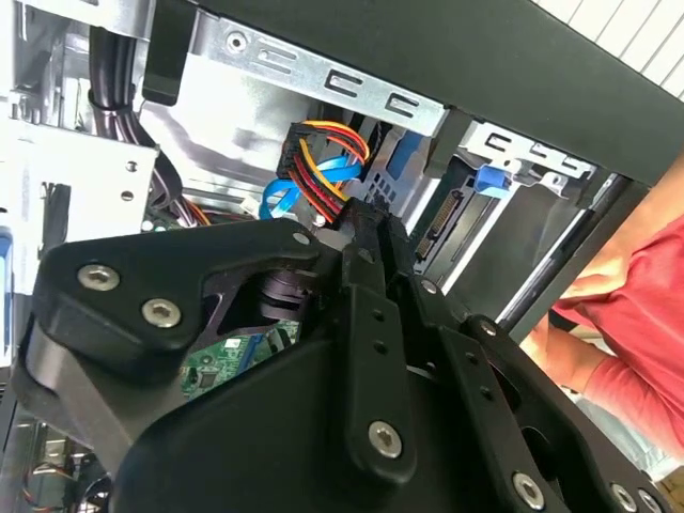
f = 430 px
The depth of the surface at x=460, y=192 minus the depth of the surface at x=91, y=428 comes out to 13 centimetres.
The depth of the surface at x=295, y=197 is 26 centimetres.
The surface at x=451, y=110 has a depth from the camera of 15 centimetres.
The surface at x=127, y=31 is at a depth of 10 centimetres.
Of the surface at x=25, y=73 and the surface at x=368, y=431, the more remote from the camera is the surface at x=25, y=73.
A straight line from the surface at x=368, y=431 to the surface at x=127, y=31 would be 10 centimetres long.
As the crow flies, the surface at x=295, y=197 to the surface at x=25, y=73 is 16 centimetres.
